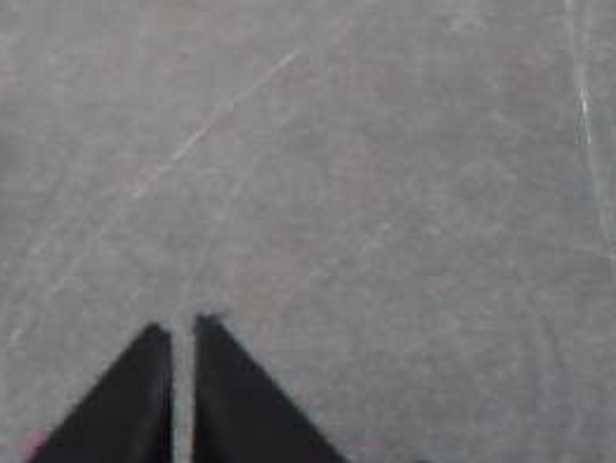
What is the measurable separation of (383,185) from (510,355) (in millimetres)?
74

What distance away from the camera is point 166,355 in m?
0.114

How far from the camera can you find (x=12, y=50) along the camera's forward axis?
386 mm

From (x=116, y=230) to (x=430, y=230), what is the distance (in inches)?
3.73

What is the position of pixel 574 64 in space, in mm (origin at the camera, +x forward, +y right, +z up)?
(413, 100, 63)

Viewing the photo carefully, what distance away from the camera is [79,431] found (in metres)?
0.096

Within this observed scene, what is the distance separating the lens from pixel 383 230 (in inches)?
12.93

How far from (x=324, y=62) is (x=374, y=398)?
6.30 inches

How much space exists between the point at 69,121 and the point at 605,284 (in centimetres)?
17.6

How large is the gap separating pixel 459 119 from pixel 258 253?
104 millimetres

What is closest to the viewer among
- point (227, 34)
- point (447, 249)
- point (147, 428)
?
point (147, 428)

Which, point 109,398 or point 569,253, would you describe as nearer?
point 109,398

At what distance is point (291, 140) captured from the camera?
360mm

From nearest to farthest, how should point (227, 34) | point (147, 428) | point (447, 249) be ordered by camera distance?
point (147, 428) → point (447, 249) → point (227, 34)

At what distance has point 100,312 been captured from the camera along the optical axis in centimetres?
29.0

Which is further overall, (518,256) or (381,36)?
(381,36)

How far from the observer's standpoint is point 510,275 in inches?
12.57

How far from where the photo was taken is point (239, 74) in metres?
0.388

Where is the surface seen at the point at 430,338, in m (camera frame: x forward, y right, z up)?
(0.297, 0.032, -0.028)

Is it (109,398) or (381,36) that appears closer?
(109,398)

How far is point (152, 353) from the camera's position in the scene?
113 mm

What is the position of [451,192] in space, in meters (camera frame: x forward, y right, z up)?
(0.346, 0.045, 0.013)

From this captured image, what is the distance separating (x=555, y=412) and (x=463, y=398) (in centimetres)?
2.2
